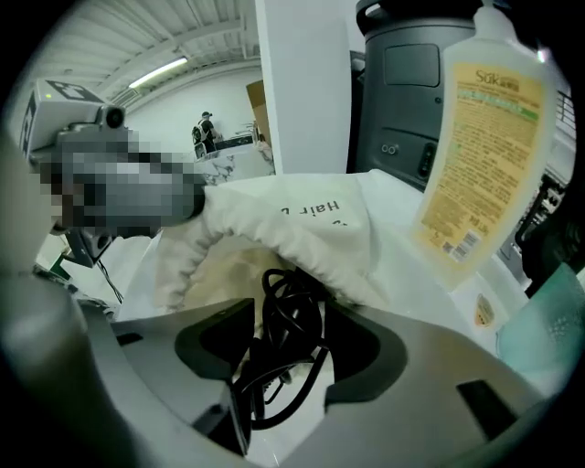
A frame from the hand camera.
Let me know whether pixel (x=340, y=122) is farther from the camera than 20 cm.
Yes.
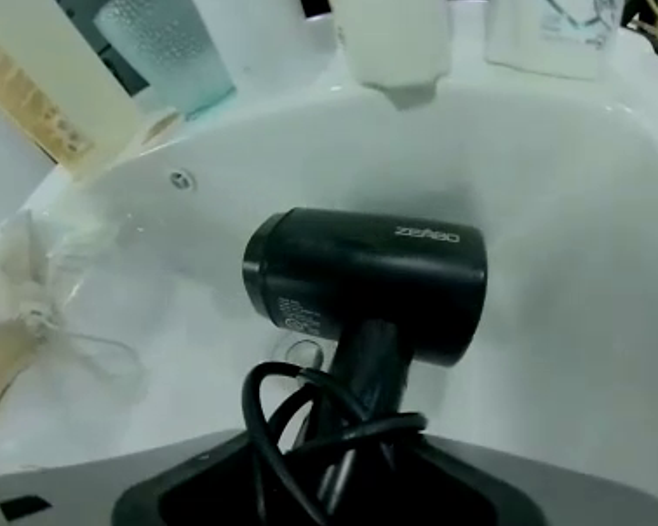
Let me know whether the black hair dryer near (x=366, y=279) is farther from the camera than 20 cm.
No.
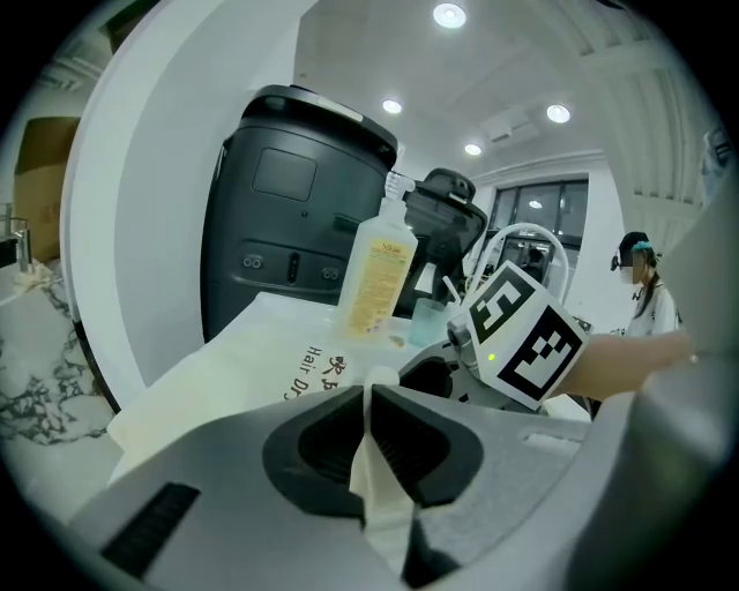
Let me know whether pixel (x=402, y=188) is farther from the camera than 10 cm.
Yes.
